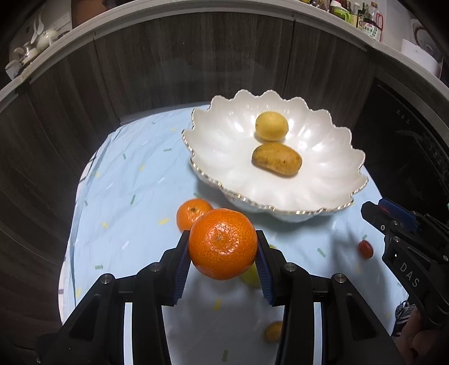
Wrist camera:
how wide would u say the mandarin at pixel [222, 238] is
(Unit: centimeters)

4.1cm.

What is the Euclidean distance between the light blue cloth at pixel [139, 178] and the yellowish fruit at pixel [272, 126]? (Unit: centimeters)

23.7cm.

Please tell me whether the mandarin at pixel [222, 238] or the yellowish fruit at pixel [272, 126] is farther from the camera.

The yellowish fruit.

